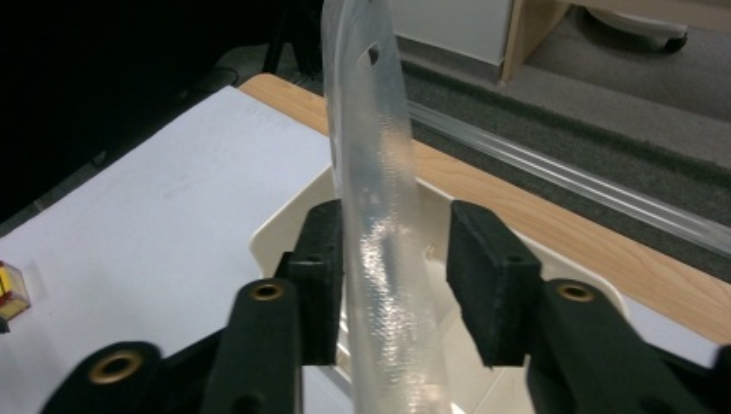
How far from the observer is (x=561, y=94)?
1327 millimetres

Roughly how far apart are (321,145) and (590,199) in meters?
0.94

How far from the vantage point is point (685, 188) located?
1042 millimetres

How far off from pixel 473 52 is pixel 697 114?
740 millimetres

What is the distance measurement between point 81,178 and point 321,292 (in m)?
1.73

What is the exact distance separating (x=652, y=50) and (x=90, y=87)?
1.99 metres

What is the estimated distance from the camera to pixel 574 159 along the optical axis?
3.801 ft

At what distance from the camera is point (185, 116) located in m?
0.54

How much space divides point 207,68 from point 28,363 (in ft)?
4.68

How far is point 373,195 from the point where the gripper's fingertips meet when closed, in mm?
15

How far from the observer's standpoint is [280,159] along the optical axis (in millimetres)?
457

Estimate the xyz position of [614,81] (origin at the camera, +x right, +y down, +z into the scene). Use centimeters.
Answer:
(88.7, -44.2, 132.0)

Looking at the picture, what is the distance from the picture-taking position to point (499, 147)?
122.5cm

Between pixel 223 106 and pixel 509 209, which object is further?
pixel 223 106

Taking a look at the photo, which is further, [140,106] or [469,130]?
[140,106]

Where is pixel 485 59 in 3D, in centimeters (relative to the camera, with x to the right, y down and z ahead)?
(44.8, -54.5, 138.5)

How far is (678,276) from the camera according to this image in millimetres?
328

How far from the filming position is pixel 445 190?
0.42m

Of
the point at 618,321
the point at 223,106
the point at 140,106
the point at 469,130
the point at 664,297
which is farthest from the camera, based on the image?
the point at 140,106

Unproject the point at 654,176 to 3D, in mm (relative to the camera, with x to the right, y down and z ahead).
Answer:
(841, -86, 1079)

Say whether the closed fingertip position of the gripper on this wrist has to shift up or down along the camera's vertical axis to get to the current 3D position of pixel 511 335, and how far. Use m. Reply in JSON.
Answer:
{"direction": "down", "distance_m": 0.020}

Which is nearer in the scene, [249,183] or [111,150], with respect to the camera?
[249,183]

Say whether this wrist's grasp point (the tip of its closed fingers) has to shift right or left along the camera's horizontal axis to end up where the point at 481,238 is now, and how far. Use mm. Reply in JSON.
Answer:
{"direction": "right", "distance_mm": 17}

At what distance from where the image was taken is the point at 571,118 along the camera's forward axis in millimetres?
1251

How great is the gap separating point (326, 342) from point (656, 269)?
37.5cm

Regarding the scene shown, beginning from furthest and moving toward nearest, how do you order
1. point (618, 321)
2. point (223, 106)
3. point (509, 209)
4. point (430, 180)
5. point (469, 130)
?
point (469, 130), point (223, 106), point (430, 180), point (509, 209), point (618, 321)

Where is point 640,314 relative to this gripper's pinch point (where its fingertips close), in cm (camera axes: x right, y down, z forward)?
(21.0, 8.0, 18.3)
